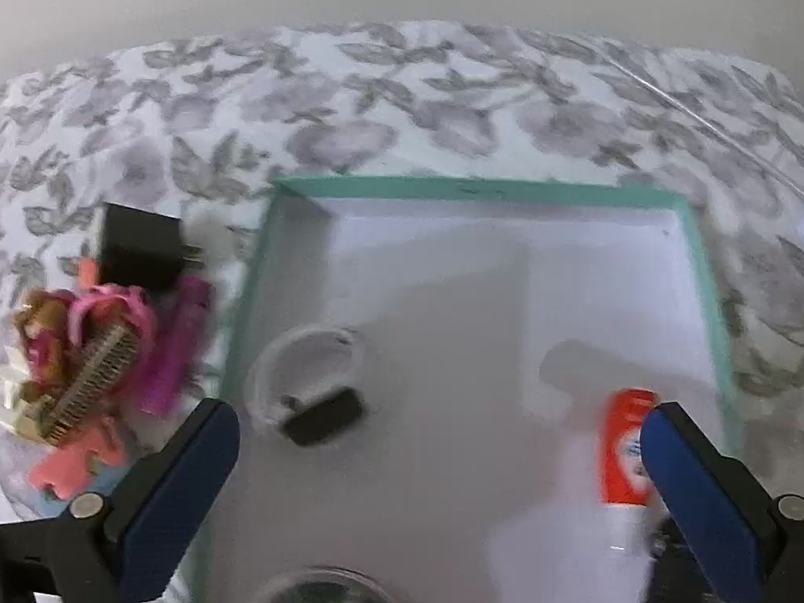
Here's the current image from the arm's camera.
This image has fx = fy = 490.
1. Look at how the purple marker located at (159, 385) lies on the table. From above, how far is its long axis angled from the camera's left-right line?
77 degrees.
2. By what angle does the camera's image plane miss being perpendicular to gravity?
27 degrees.
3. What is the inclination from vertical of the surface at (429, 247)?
89 degrees.
